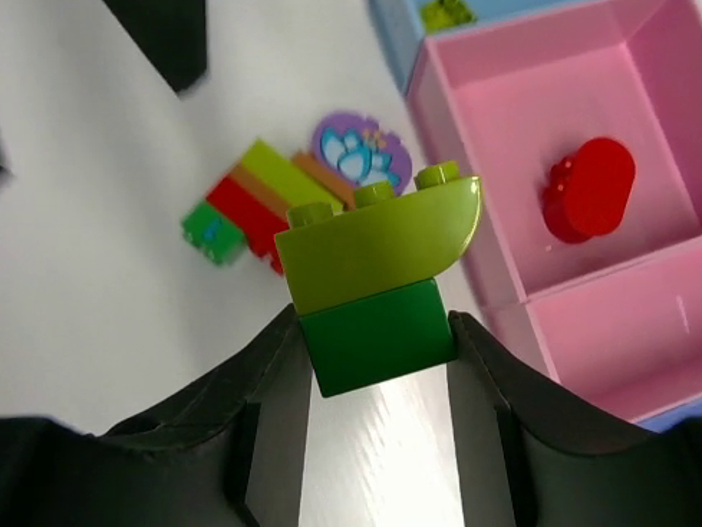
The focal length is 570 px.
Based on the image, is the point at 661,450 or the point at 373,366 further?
the point at 373,366

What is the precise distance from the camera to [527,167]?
1.182 ft

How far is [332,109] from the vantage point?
36.3cm

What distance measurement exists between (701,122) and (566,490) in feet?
1.173

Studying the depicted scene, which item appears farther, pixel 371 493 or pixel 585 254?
pixel 585 254

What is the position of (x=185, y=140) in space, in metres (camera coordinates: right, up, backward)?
(-0.102, 0.077, -0.356)

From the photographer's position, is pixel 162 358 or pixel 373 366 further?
pixel 162 358

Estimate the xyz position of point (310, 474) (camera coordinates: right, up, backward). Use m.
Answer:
(-0.023, -0.121, -0.330)

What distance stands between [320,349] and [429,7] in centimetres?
29.8

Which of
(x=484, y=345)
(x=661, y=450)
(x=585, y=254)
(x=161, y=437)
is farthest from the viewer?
(x=585, y=254)

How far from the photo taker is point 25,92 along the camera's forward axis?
1.169ft

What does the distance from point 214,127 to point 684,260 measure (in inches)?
12.40

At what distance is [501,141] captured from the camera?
1.188 feet

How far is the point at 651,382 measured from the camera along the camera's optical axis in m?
0.329

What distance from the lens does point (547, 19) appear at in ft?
1.008

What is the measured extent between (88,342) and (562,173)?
0.299 m

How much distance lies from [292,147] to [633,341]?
248mm

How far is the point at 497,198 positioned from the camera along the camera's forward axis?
35.6 cm

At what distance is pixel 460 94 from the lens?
36.5 centimetres

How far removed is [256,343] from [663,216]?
1.103 feet

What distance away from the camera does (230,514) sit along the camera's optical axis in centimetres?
7.0

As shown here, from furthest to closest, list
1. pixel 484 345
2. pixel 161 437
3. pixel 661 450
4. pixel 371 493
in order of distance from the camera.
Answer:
pixel 371 493, pixel 484 345, pixel 161 437, pixel 661 450

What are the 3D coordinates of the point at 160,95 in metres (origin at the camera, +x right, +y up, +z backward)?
(-0.120, 0.106, -0.360)
